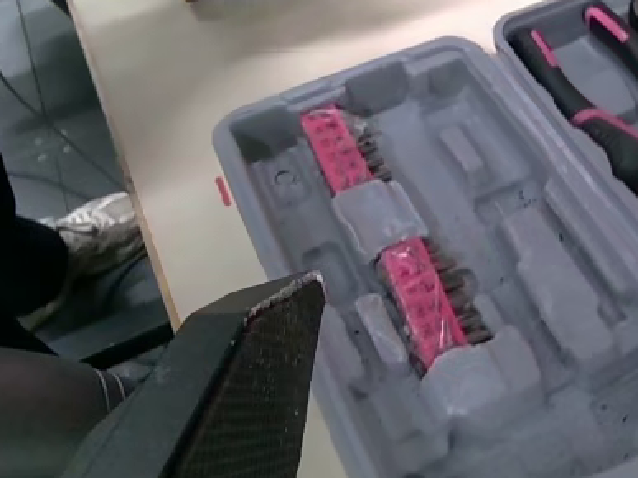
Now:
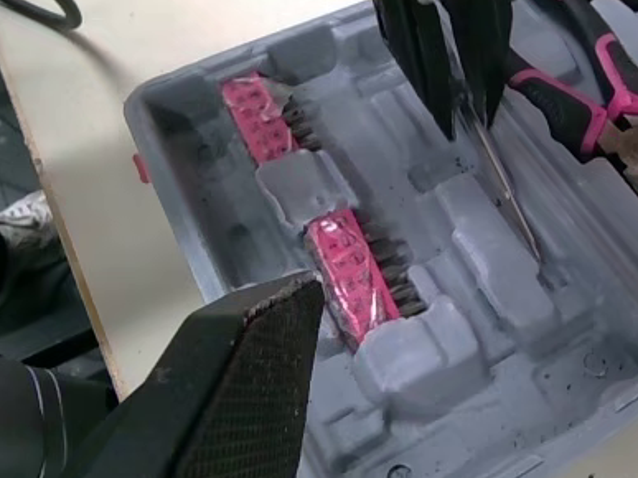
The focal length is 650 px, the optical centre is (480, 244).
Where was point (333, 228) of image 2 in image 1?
[404, 256]
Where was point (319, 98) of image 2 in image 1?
[390, 129]
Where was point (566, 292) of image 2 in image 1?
[625, 326]
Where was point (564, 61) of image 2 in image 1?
[625, 101]
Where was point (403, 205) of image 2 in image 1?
[469, 236]
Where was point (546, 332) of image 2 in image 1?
[605, 364]
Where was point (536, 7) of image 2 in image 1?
[598, 48]
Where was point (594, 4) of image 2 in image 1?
out of view
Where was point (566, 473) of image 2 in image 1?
out of view
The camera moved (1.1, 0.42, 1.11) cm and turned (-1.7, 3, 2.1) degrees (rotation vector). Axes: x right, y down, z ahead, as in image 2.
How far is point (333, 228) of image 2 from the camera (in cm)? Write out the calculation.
In image 1: (404, 256)
Lens distortion: small
With the camera's turn undone = (404, 256) rotated by (1.7, -3, -2.1) degrees = (369, 240)
Parallax in x = 369 - 333 = 36 px
Pixels from centre = 369 - 480 = -111 px
Depth = (focal length * move right - pixels from centre * move ahead) / parallax = (650 * 1.1 - (-111) * 1.11) / 36 = (715 - (-123.21)) / 36 = 838.21 / 36 = 23.3 cm
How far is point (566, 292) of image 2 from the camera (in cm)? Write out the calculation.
In image 1: (625, 326)
Lens distortion: small
With the camera's turn undone = (625, 326) rotated by (1.7, -3, -2.1) degrees = (592, 301)
Parallax in x = 592 - 566 = 26 px
Pixels from centre = 592 - 480 = 112 px
Depth = (focal length * move right - pixels from centre * move ahead) / parallax = (650 * 1.1 - 112 * 1.11) / 26 = (715 - 124.32) / 26 = 590.68 / 26 = 22.7 cm
